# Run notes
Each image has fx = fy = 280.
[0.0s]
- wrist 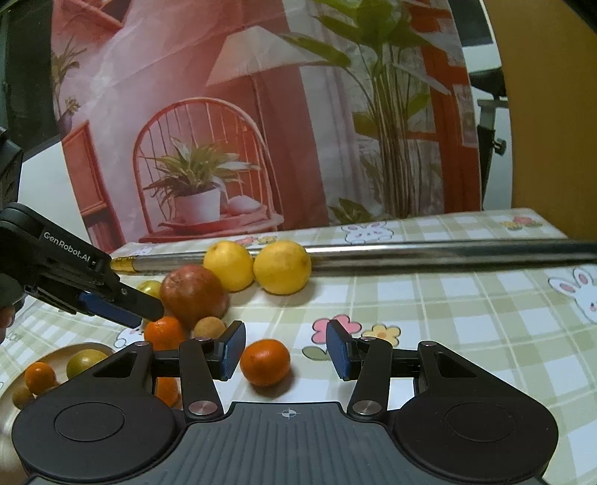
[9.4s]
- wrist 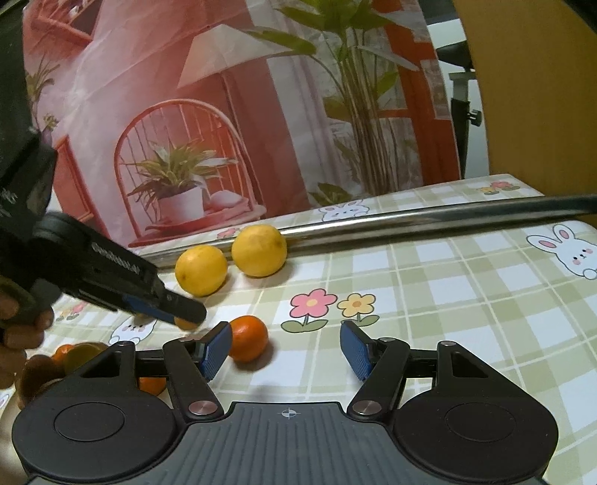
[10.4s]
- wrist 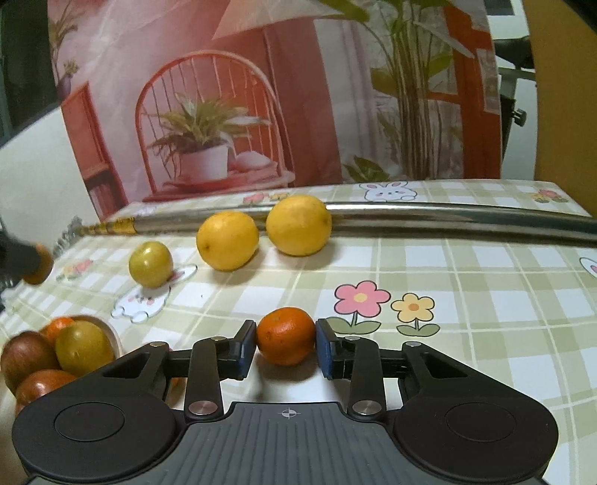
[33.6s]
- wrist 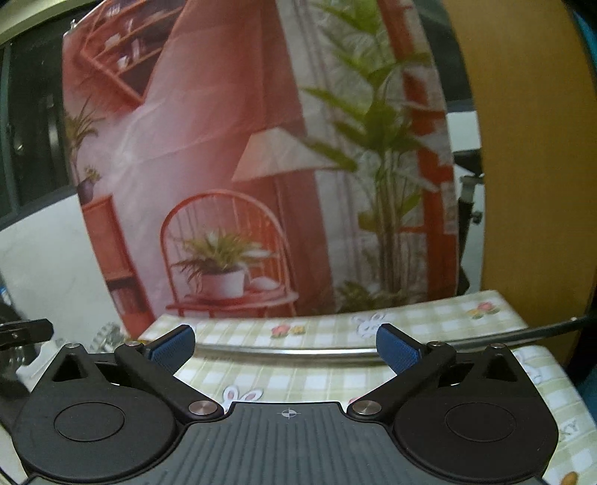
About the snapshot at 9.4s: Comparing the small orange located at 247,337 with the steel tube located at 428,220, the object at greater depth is the steel tube.
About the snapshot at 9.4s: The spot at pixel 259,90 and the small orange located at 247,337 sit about 0.57 meters from each other.
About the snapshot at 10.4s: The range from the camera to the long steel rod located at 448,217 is 0.23 meters.
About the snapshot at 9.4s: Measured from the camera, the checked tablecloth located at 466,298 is 0.18 meters away.
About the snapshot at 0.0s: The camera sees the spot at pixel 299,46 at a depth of 0.49 meters.
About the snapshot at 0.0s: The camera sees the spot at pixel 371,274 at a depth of 0.29 meters.
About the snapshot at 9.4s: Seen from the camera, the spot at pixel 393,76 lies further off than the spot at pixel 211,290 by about 0.20 meters.
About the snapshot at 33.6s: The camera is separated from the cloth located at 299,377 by 0.46 meters.
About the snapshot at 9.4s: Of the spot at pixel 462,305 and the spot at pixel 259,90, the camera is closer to the spot at pixel 462,305.
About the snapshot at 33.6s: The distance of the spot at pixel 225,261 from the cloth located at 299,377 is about 0.47 meters.
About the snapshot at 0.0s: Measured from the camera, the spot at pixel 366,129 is 0.55 meters away.
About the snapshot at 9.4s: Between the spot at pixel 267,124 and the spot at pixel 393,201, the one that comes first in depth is the spot at pixel 393,201.
